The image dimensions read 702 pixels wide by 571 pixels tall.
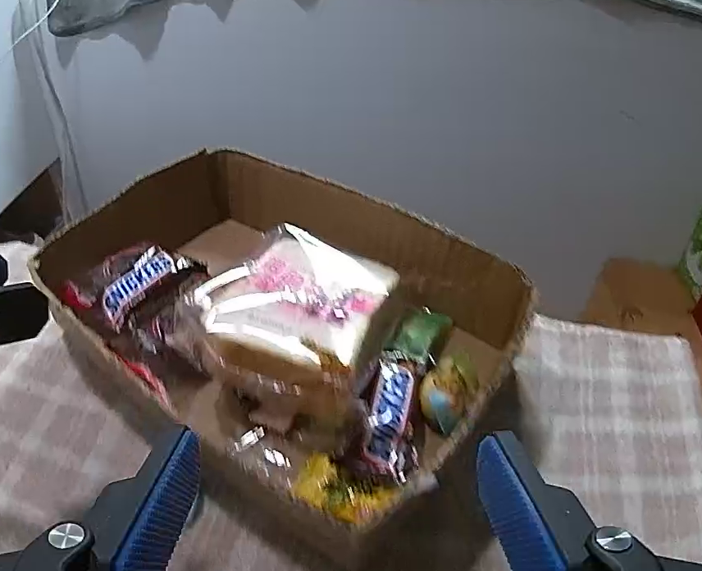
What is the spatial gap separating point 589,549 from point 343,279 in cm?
21.5

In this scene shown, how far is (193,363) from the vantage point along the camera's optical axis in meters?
0.26

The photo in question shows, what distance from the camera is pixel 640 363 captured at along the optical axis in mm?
286

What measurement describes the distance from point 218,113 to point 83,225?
18.34 inches

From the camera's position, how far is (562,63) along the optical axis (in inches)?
22.80

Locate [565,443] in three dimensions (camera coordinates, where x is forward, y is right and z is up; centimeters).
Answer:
(24.8, 11.7, -8.4)

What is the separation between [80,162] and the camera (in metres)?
0.80

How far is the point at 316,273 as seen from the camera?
276 millimetres

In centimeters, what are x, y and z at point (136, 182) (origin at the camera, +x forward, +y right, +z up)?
(31.9, -14.6, 7.1)

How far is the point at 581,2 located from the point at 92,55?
27.84 inches

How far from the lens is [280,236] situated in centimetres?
29.5

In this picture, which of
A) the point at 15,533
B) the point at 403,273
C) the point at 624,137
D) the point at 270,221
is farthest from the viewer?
the point at 624,137

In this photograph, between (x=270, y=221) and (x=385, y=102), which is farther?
(x=385, y=102)

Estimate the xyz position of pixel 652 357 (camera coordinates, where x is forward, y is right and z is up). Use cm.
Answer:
(28.9, 19.9, -4.5)

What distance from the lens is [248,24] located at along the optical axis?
61.2 cm

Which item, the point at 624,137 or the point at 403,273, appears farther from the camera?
the point at 624,137

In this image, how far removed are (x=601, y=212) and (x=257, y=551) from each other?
0.71 m

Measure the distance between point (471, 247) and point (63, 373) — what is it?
258mm

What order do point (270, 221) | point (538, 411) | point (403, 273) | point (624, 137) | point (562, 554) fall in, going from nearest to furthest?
point (562, 554)
point (538, 411)
point (403, 273)
point (270, 221)
point (624, 137)

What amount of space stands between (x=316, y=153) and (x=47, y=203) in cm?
53.2

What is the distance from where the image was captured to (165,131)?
2.415 feet

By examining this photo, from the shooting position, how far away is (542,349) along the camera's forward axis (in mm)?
297
